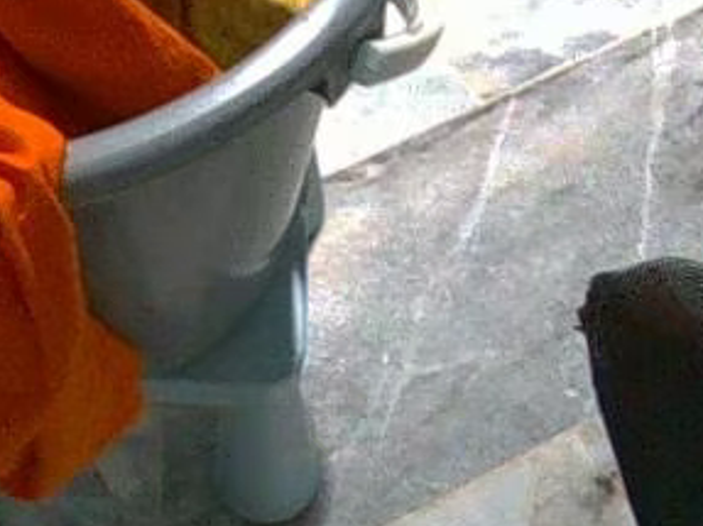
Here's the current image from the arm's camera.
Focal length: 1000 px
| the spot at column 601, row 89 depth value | 96 centimetres |
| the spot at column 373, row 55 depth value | 32 centimetres |
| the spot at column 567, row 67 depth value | 96 centimetres |
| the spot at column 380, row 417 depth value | 82 centimetres |
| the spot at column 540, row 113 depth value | 94 centimetres |
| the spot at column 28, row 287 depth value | 27 centimetres |
